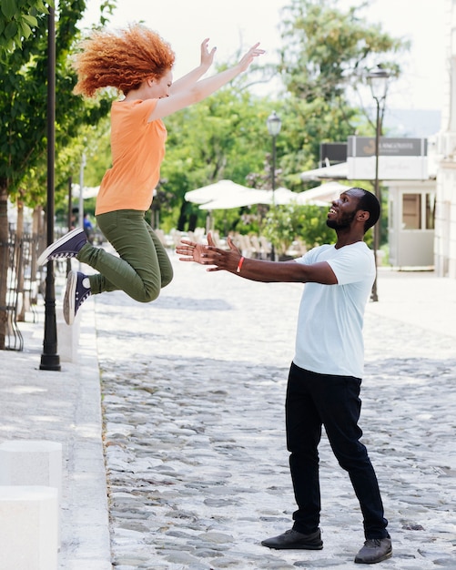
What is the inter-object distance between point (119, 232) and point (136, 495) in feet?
7.49

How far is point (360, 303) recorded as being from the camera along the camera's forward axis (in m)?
5.85

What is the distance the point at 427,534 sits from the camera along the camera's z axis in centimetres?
666

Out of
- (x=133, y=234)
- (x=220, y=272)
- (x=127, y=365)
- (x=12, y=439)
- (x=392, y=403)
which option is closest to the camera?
(x=133, y=234)

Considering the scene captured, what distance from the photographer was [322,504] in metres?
7.34

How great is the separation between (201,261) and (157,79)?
1271 millimetres

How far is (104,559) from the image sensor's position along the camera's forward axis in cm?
578

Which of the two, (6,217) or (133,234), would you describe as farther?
(6,217)

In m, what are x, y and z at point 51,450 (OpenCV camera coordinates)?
(-0.81, 0.76, 5.67)

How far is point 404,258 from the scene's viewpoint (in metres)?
43.9

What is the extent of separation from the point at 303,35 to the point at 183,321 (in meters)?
44.2

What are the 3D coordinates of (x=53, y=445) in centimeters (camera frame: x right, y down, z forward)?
(-81, 75, 575)

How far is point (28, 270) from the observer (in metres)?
30.5

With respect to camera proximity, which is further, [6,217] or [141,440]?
[6,217]

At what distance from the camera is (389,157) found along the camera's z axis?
1540 inches

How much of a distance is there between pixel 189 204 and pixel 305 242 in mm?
38107

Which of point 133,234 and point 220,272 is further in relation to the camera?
point 220,272

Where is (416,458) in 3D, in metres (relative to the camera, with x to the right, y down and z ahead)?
(1.37, 1.26, 8.95)

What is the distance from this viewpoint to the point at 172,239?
62438 mm

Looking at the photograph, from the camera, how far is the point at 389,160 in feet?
128

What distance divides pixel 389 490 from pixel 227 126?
6498 centimetres

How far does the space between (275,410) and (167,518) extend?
4495mm

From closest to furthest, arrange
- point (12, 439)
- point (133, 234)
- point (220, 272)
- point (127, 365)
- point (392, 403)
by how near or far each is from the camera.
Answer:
point (133, 234) → point (12, 439) → point (392, 403) → point (127, 365) → point (220, 272)
